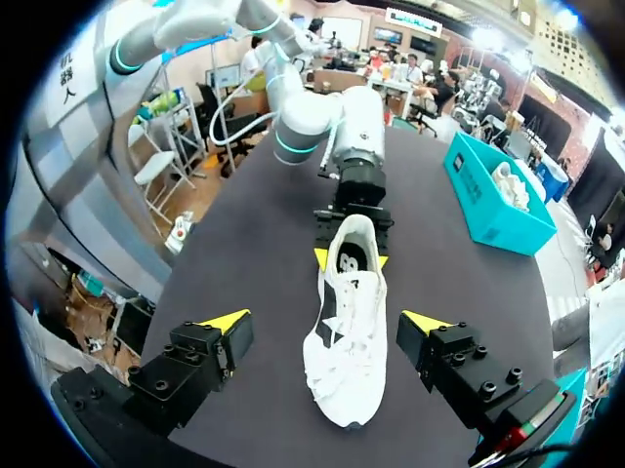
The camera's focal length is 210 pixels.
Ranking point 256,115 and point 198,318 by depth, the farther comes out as point 256,115.
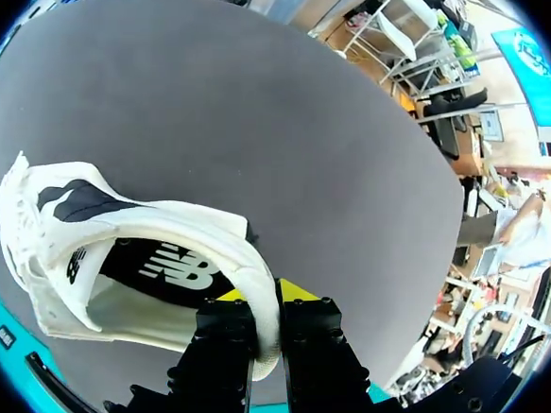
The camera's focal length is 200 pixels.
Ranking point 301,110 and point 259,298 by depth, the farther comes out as point 301,110.
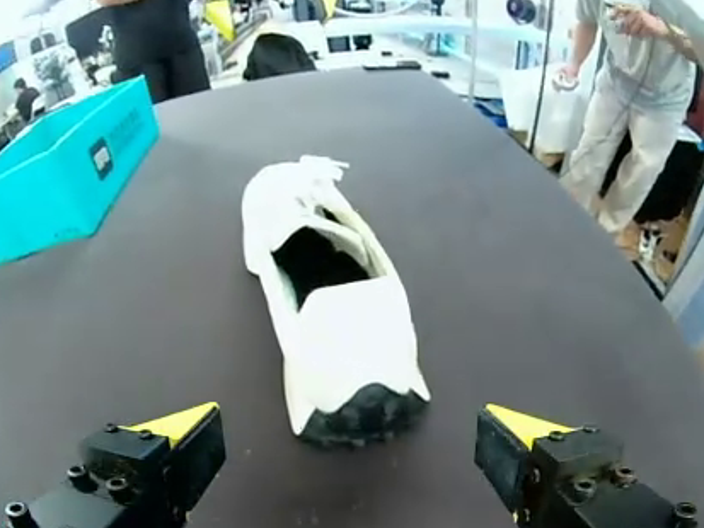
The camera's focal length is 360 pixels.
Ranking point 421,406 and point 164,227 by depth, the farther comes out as point 164,227.
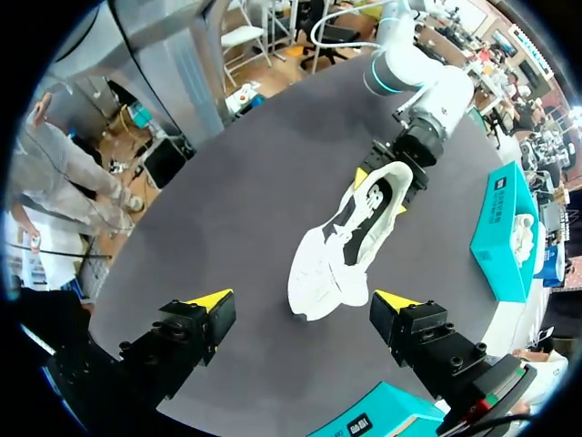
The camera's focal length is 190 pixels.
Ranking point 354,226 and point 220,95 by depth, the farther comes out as point 220,95.
